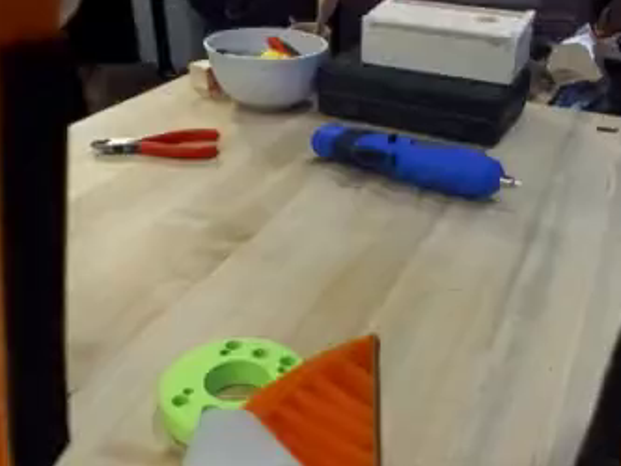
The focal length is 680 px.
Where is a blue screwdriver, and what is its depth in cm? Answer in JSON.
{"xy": [409, 161], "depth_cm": 66.7}
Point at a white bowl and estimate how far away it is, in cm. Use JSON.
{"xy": [265, 68], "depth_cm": 79.0}
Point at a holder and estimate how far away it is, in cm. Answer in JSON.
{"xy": [189, 386], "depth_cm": 39.4}
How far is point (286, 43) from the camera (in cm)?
87.5
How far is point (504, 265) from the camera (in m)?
0.568
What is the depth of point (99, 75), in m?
2.436
